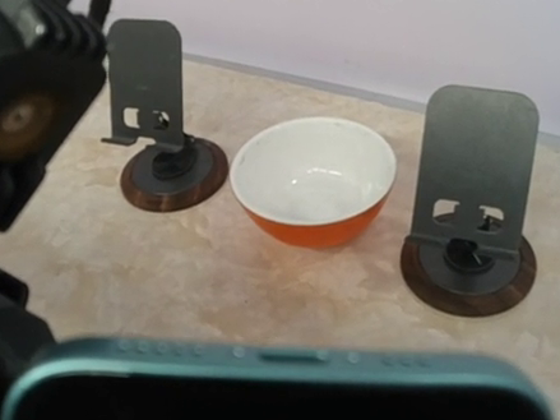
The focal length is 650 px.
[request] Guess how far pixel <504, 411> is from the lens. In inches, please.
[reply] 2.9 in.
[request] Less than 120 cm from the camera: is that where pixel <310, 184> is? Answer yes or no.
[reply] yes
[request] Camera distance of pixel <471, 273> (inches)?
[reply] About 16.9 in from the camera.
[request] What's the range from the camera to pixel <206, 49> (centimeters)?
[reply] That's 73.2 cm.
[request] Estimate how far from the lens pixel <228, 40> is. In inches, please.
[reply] Roughly 27.8 in.
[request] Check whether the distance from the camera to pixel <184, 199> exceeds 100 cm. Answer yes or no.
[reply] no
